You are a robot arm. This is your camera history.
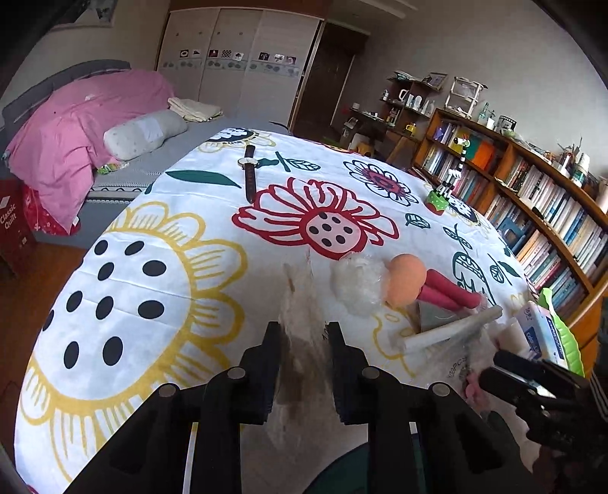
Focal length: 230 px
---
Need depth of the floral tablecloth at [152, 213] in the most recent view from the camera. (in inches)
It's roughly 7.9 in from the lens.
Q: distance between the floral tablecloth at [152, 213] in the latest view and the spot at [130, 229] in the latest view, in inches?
roughly 1.2 in
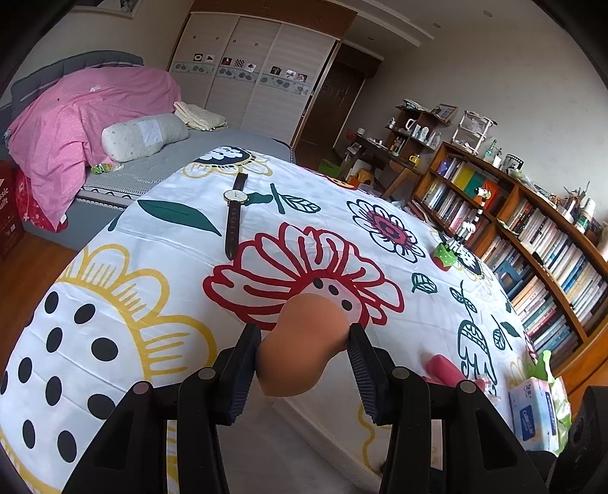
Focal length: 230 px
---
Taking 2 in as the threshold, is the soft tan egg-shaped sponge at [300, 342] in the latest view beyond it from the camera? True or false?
True.
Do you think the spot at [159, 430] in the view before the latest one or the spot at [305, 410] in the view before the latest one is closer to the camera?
It looks like the spot at [159, 430] in the view before the latest one is nearer.
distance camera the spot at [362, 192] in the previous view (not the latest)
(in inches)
I'd say 13.5 in.
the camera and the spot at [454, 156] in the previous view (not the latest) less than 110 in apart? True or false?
True.
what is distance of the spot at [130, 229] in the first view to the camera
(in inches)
Close to 7.0 in.
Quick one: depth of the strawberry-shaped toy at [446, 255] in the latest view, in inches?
I'd estimate 13.8 in.
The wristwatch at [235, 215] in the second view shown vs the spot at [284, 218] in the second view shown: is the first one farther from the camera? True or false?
False.
